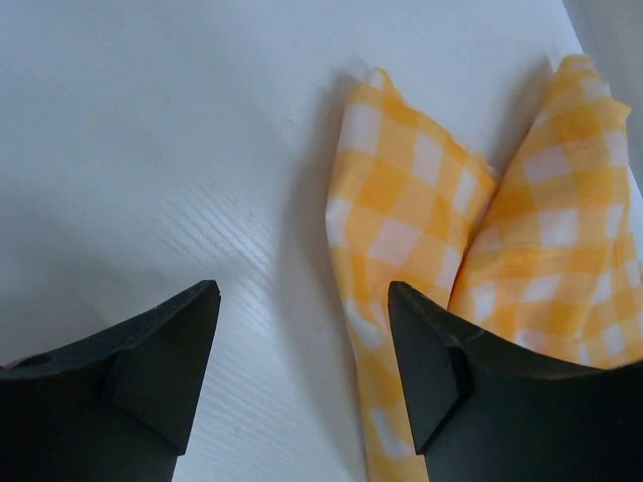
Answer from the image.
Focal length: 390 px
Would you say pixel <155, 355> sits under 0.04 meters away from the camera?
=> no
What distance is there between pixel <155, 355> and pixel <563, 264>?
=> 0.275 meters
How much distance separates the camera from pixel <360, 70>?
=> 0.233 meters
